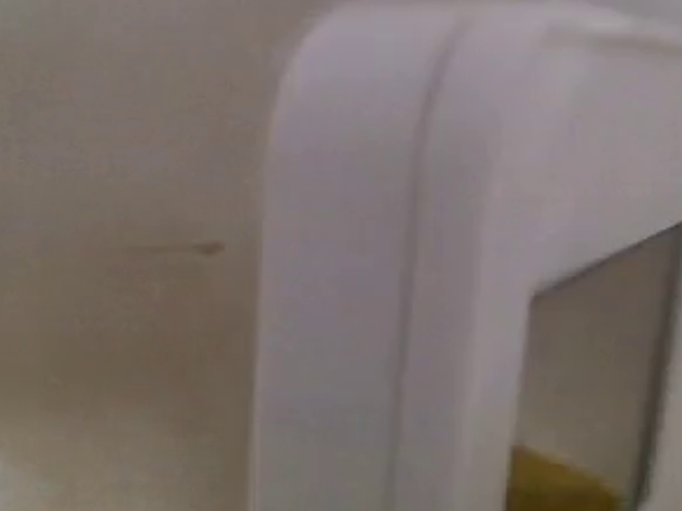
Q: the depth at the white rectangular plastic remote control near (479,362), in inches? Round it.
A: It's roughly 2in from the lens.
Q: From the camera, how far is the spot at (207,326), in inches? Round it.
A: About 4in from the camera.
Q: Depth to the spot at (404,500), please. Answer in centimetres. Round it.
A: Maybe 6cm.
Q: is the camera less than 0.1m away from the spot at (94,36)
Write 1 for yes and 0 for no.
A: 1
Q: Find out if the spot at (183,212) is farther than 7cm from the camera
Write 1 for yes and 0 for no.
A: 1
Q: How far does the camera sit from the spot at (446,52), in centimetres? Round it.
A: Maybe 6cm.
